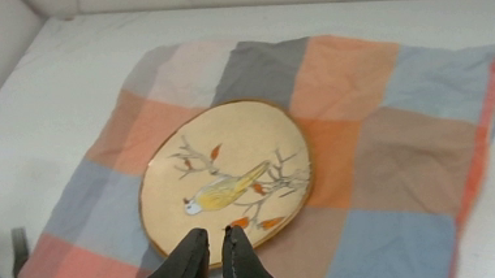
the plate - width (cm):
19.2
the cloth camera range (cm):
48.3
